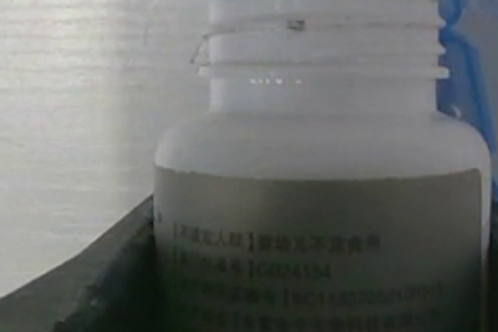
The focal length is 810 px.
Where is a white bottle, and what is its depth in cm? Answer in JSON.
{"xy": [322, 206], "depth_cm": 9.9}
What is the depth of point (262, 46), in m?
0.106
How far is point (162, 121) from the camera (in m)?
0.179
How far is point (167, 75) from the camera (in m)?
0.176
